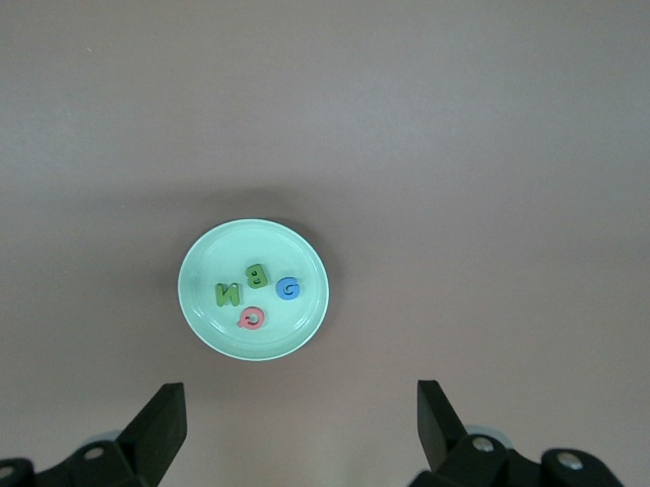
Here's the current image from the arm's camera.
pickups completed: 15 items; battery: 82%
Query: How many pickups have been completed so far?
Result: So far, 15 items have been picked up.
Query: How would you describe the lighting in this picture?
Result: The lighting is soft and somewhat dim, with gentle shadows.
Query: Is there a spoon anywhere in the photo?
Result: No, there isn't.
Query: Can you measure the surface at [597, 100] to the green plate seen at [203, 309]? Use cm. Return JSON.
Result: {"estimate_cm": 58.3}
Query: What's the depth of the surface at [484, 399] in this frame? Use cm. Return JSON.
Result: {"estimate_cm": 58.9}
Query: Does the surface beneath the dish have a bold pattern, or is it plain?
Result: The surface is plain, with no bold pattern.
